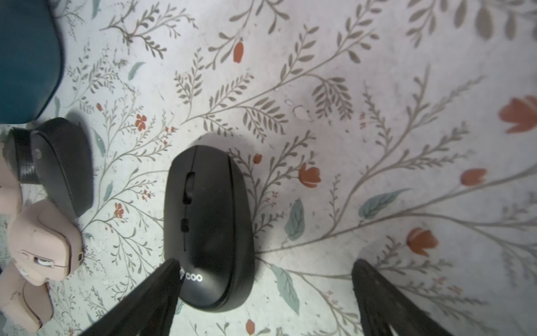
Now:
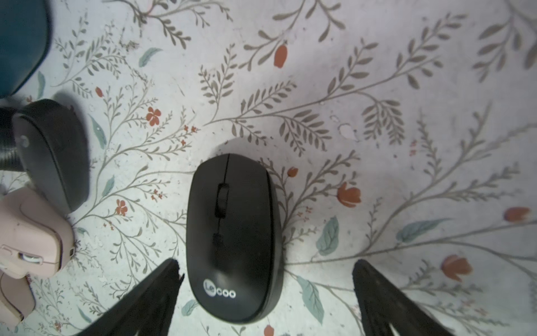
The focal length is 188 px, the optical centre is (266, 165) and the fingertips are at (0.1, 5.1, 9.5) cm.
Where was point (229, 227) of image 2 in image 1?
[194, 212]
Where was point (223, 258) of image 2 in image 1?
[189, 243]
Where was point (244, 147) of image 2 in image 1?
[215, 140]
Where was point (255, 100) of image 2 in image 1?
[221, 95]
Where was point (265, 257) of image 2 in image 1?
[229, 239]
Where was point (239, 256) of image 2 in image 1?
[204, 240]
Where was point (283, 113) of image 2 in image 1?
[245, 103]
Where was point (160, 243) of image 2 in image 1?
[151, 241]
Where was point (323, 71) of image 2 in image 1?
[274, 60]
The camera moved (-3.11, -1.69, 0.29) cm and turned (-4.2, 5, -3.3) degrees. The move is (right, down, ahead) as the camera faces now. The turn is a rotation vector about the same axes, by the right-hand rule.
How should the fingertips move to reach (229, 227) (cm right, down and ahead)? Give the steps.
Same point in image 1: (194, 212)
Lens distortion: small
With the camera's turn undone = (194, 212) rotated by (4.2, -5, 3.3) degrees = (173, 194)
Parallax in x = 173 - 229 = -56 px
Pixels from centre = 173 - 266 = -93 px
Depth = (focal length × move right - pixels from centre × move ahead) / parallax = (188 × (-3.11) - (-93) × 0.29) / (-56) = (-584.68 - (-26.97)) / (-56) = -557.71 / (-56) = 10.0 cm
Right of the camera ≈ -2.0 cm
Down from the camera ≈ 3.1 cm
From the fingertips = (right, down, depth) - fingertips = (-2.0, 3.1, 10.0) - (0.1, 5.1, 9.5) = (-2.1, -2.0, 0.5) cm
Would closing now pinch that exact spot? maybe
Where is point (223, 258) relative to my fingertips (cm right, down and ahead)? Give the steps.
Same point in image 1: (189, 243)
Lens distortion: small
With the camera's turn undone = (189, 243) rotated by (4.2, -5, 3.3) degrees = (167, 225)
Parallax in x = 167 - 223 = -56 px
Pixels from centre = 167 - 266 = -99 px
Depth = (focal length × move right - pixels from centre × move ahead) / parallax = (188 × (-3.11) - (-99) × 0.29) / (-56) = (-584.68 - (-28.71)) / (-56) = -555.97 / (-56) = 9.9 cm
Right of the camera ≈ -2.3 cm
Down from the camera ≈ 4.6 cm
From the fingertips = (right, down, depth) - fingertips = (-2.3, 4.6, 9.9) - (0.1, 5.1, 9.5) = (-2.4, -0.5, 0.4) cm
Would closing now pinch that exact spot? maybe
